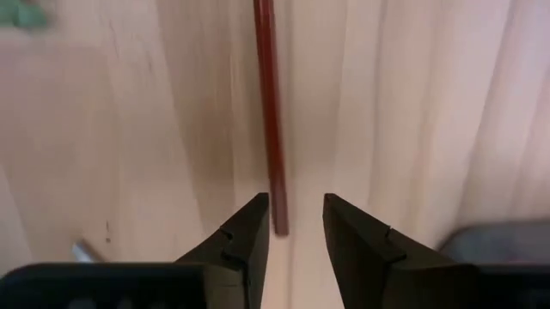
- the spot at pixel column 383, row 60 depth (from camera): 120 millimetres
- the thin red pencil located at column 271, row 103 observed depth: 113 millimetres
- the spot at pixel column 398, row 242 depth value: 68 millimetres
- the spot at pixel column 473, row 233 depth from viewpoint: 148 millimetres
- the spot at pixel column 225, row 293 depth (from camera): 42 millimetres
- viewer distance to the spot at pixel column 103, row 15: 100 millimetres
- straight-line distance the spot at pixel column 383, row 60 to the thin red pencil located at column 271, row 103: 53 millimetres
